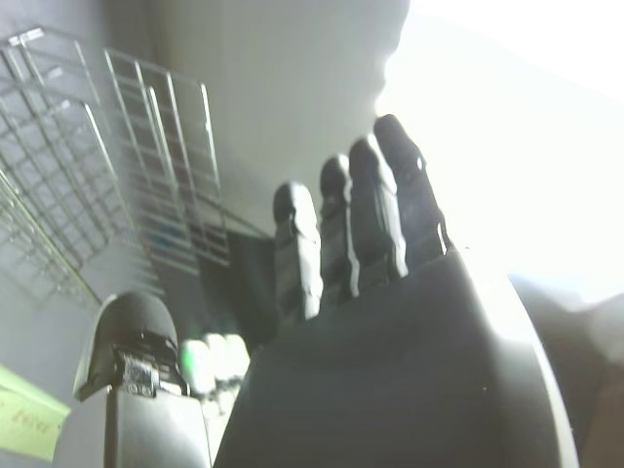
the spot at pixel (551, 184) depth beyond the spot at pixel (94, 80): 4.2 inches
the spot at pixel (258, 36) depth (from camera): 12.8 inches
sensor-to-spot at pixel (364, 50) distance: 12.6 inches
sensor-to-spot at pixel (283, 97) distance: 14.7 inches
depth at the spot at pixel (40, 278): 12.4 inches
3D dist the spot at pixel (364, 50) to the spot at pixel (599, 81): 9.1 inches
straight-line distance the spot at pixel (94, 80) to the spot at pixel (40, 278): 8.0 inches
